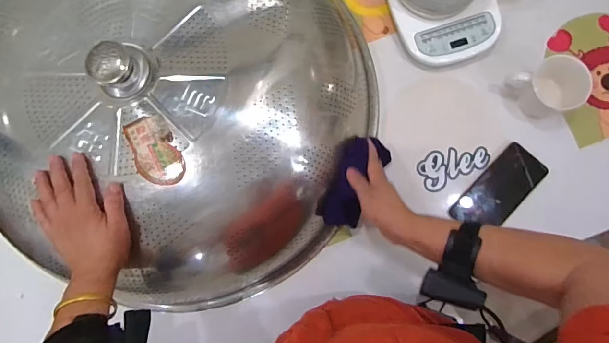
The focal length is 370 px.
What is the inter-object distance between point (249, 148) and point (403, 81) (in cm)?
30.4

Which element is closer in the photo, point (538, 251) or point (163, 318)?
point (538, 251)

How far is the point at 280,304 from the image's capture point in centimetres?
61.7

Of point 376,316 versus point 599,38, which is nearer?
point 376,316

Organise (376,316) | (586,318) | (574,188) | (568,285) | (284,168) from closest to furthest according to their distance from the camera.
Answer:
(586,318) → (568,285) → (376,316) → (284,168) → (574,188)

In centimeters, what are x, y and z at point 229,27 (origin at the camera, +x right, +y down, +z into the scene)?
(-10.0, -19.7, 51.1)

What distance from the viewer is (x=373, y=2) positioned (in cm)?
65.1

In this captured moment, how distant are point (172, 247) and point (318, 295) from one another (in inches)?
9.99

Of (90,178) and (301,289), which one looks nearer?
(90,178)

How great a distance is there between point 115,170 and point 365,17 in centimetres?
47.2

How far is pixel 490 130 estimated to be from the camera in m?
0.591

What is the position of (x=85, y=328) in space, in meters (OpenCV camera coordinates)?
(-0.228, 0.165, 0.414)

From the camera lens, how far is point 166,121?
494 mm

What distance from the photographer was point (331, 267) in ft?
2.022

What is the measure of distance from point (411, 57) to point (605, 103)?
334 millimetres

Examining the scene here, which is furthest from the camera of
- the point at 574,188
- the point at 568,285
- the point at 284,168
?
the point at 574,188

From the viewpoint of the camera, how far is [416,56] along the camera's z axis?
60.4 cm

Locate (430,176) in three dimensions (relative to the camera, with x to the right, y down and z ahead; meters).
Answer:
(0.214, 0.008, 0.604)

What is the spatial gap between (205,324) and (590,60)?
78.6 centimetres

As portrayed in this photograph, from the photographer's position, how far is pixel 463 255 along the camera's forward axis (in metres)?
0.407

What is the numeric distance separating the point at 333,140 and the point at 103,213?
0.318 metres

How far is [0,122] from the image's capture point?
58.2cm

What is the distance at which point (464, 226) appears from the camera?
41.6 cm
